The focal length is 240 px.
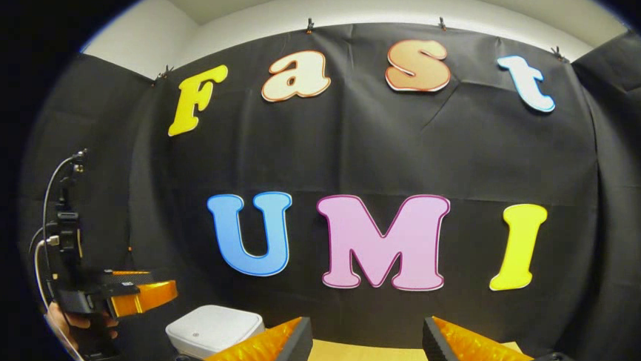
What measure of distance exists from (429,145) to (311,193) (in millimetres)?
320

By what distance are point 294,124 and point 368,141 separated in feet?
0.688

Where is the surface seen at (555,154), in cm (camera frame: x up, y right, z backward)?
(11.9, 60.4, -39.4)

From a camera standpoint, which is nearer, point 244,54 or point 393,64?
point 393,64

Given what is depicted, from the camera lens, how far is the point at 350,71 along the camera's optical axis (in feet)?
1.929

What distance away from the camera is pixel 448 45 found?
50.0 cm

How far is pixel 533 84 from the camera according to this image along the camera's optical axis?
0.411 metres

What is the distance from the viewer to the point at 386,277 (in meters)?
0.548

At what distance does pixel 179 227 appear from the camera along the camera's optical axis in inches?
29.22

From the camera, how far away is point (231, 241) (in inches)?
27.03

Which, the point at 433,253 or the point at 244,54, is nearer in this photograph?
the point at 433,253

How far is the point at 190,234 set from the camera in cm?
72.8

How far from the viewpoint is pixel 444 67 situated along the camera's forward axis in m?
0.504

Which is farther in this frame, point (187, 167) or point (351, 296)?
point (187, 167)

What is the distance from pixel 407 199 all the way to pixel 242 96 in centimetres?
60.1

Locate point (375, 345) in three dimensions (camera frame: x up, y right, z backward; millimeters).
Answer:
(-595, 153, -569)

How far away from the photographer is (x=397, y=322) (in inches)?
21.41

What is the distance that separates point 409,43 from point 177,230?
1.004 metres

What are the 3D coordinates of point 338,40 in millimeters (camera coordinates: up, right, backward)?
(492, 27, -611)

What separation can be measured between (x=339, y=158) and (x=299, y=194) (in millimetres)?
148

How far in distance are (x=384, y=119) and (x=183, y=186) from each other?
2.230ft
